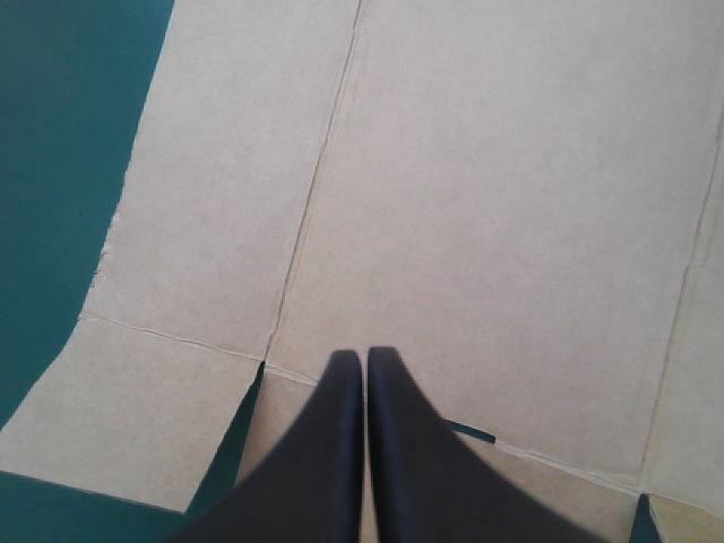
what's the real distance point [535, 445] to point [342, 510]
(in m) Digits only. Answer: 0.210
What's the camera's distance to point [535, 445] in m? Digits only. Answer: 0.249
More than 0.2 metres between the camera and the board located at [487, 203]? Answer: yep
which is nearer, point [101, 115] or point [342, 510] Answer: point [342, 510]
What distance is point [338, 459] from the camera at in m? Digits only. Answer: 0.076
